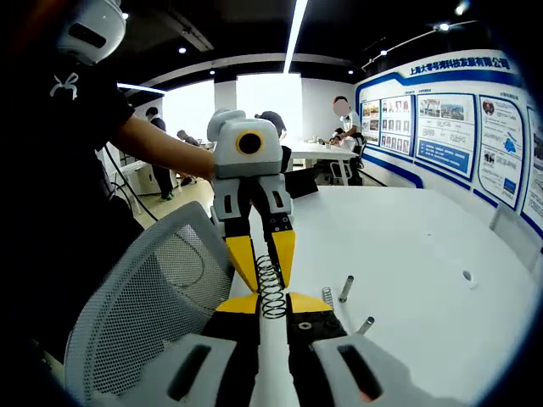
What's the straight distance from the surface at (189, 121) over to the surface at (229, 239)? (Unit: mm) 5264 mm
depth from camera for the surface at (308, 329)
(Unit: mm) 67 mm
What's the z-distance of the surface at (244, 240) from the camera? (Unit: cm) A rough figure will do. 15 cm
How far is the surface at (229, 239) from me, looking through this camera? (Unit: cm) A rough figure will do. 15 cm
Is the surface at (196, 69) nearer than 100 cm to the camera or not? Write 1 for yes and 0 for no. 0
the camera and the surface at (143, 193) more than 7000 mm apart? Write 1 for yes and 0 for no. 0
